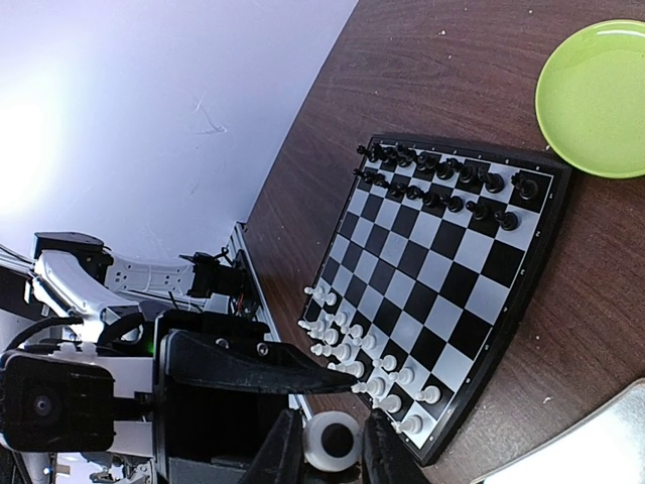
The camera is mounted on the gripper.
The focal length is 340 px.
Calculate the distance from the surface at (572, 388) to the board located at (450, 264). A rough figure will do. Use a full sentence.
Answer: Between the surface at (572, 388) and the board located at (450, 264), the distance is 15 centimetres.
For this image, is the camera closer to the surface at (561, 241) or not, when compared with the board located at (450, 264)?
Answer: yes
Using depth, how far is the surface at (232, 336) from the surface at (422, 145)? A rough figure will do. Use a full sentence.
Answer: The Euclidean distance from the surface at (232, 336) to the surface at (422, 145) measures 29 centimetres.
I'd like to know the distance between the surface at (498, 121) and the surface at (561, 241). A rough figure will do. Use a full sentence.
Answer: Going straight from the surface at (498, 121) to the surface at (561, 241) covers 14 centimetres.
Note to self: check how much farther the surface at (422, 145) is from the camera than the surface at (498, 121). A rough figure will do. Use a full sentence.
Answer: Measured from the camera, the surface at (422, 145) sits behind the surface at (498, 121) by 6 centimetres.
